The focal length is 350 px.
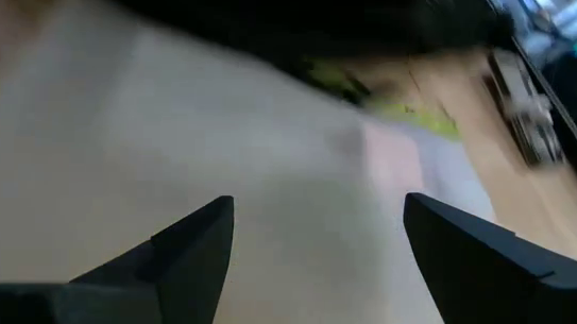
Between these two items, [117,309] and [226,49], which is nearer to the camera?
[117,309]

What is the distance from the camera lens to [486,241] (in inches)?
2.79

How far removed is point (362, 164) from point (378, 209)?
3.8cm

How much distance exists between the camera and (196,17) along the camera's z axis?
0.851 ft

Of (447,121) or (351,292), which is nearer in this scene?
(351,292)

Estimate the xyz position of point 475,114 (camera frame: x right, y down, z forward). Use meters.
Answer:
(0.215, -0.055, 0.389)

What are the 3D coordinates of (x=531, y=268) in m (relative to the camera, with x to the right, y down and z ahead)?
(0.043, 0.019, 0.060)

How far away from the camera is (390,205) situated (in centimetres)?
27.0

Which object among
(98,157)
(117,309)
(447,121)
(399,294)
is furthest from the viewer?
(447,121)

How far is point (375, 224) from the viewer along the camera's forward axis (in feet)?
0.836

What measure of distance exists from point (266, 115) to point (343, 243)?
0.106m

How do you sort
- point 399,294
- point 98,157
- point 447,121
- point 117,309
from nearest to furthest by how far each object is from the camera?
1. point 117,309
2. point 98,157
3. point 399,294
4. point 447,121

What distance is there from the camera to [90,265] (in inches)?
6.53

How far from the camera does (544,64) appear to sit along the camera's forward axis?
2.195m

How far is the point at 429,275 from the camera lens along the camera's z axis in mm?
91

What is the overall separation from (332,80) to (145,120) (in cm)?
16.3

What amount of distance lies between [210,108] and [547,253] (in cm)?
20.4

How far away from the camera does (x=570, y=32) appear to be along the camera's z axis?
2.650 metres

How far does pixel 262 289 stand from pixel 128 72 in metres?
0.158

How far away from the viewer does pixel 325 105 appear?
0.934 ft

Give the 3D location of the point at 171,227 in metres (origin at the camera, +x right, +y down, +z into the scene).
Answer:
(-0.027, 0.015, 0.080)

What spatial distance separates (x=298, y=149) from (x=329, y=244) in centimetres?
7.1

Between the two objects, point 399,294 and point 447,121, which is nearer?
point 399,294
